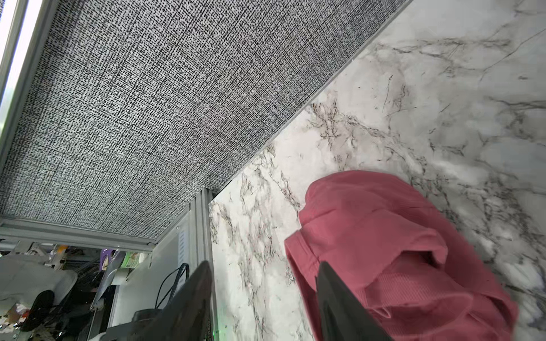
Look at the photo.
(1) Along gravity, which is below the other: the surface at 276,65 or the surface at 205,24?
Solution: surface at 276,65
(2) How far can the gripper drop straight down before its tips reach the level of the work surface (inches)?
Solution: 7.5
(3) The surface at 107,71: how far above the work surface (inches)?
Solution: 11.3
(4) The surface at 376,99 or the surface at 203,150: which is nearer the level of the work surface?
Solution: surface at 376,99
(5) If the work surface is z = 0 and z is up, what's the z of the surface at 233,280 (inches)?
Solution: 0.0
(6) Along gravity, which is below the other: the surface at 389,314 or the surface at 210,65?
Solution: surface at 389,314
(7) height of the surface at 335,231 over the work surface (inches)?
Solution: 3.4
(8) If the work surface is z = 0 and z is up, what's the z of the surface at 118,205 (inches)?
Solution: 6.0
